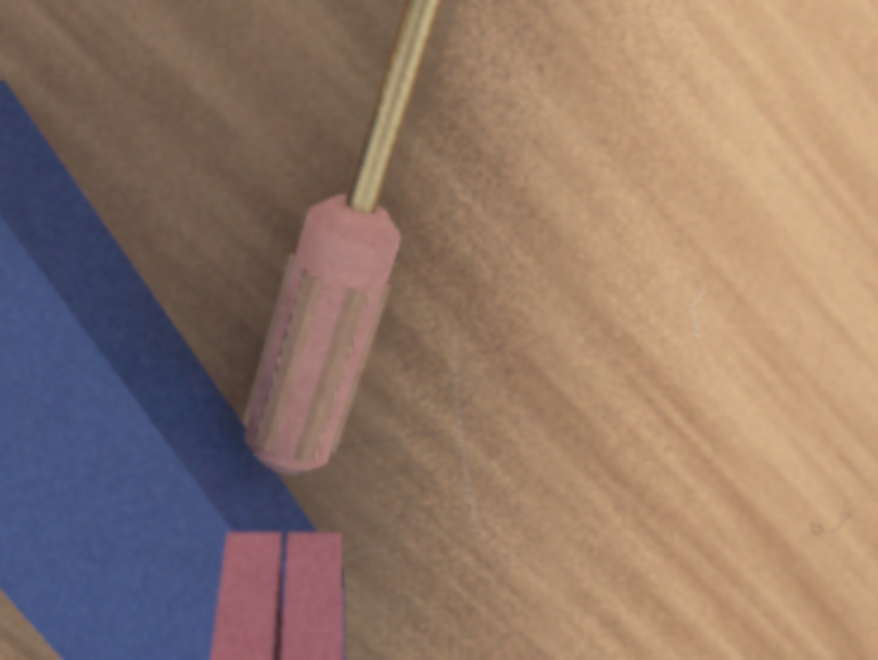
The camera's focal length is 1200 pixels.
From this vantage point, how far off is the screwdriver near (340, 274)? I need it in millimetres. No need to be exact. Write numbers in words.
One hundred eighty millimetres.

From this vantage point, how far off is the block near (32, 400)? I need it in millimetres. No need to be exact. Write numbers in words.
One hundred seventy-two millimetres.

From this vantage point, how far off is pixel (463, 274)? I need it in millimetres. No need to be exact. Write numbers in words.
One hundred ninety-seven millimetres.

